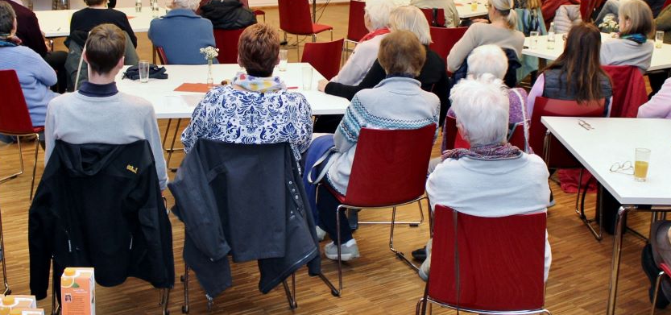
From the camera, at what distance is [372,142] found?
4078 mm

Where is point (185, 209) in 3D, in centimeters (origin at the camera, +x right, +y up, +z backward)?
(-61, -21, -377)

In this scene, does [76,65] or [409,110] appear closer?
[409,110]

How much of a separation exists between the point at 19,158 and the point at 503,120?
14.0 feet

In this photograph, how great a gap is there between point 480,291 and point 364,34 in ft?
18.4

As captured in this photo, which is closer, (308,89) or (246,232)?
(246,232)

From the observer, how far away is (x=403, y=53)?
4193 mm

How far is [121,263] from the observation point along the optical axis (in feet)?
12.7

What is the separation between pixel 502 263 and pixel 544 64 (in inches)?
215

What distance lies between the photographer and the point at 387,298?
172 inches

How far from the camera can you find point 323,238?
497 cm

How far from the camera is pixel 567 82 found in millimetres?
5009

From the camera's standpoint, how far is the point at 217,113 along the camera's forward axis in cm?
376

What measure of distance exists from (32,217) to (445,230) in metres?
1.75

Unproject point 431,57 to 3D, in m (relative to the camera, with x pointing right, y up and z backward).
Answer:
(0.61, 0.63, -5.78)

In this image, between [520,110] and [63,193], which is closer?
[63,193]

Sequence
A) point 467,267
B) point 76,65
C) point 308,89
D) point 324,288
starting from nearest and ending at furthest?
point 467,267, point 324,288, point 308,89, point 76,65

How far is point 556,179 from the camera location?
623cm

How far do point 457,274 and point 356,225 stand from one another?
186 cm

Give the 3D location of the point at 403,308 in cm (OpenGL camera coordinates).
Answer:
(31, -69, -426)

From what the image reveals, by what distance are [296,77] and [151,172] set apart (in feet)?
6.73

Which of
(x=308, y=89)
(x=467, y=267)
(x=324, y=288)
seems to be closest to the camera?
(x=467, y=267)

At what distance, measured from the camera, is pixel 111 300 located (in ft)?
14.2
